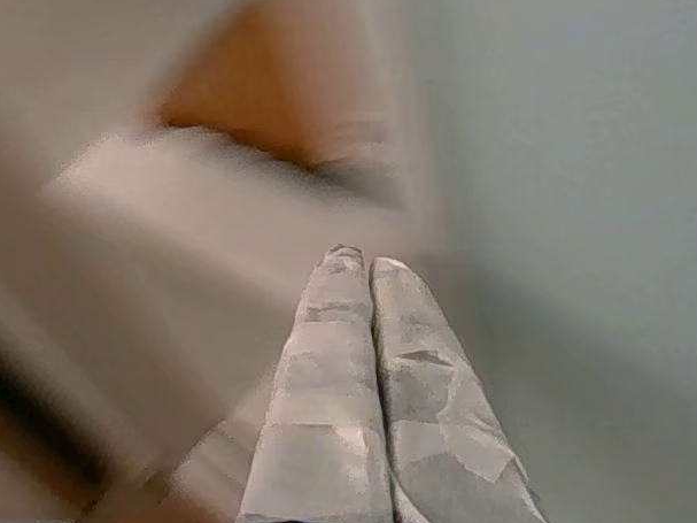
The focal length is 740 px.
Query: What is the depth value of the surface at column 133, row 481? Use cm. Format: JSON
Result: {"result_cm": 104.9}
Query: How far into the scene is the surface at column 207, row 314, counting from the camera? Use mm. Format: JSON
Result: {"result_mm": 898}
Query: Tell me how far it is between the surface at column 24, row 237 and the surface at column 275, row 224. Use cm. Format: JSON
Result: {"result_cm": 28.4}
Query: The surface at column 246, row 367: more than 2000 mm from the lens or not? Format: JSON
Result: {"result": false}
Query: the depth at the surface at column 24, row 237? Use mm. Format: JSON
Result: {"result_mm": 684}
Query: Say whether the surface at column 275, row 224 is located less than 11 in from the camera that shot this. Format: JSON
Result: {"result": false}
